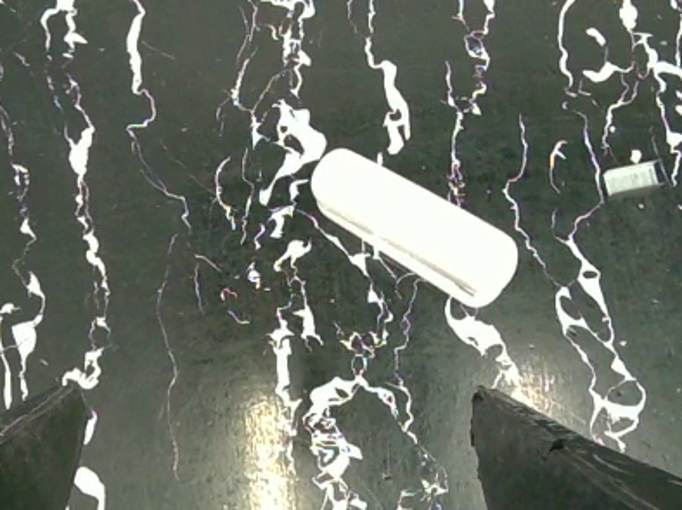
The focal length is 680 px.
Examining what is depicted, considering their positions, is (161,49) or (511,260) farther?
(161,49)

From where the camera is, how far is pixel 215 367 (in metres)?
0.353

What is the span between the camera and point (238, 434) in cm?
34.6

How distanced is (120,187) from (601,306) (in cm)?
26.4

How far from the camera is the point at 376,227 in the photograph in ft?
1.047

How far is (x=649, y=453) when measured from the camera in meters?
0.335

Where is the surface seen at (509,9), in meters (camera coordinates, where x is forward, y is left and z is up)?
(0.383, -0.090, 0.131)

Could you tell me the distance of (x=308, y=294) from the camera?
0.358 m

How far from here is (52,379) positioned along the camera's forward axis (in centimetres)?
35.6

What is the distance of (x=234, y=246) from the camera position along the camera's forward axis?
1.198 ft

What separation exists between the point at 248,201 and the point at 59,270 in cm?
11.4

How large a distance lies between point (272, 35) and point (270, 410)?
0.684 feet

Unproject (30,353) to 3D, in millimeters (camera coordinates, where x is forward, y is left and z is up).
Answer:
(359, 173, -55)

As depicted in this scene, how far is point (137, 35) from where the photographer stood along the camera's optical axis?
0.392 meters

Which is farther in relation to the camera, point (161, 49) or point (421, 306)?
point (161, 49)

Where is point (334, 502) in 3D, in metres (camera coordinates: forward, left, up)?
(0.338, 0.003, -0.127)

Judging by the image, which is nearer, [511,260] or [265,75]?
[511,260]

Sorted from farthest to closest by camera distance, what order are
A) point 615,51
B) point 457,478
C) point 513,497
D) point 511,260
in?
point 615,51 → point 457,478 → point 511,260 → point 513,497

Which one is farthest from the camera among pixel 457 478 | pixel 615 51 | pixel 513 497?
pixel 615 51

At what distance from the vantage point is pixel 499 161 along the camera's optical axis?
36.7 centimetres

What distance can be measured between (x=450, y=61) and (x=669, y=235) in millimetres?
144

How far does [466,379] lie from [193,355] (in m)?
0.144

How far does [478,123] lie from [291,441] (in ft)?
0.639
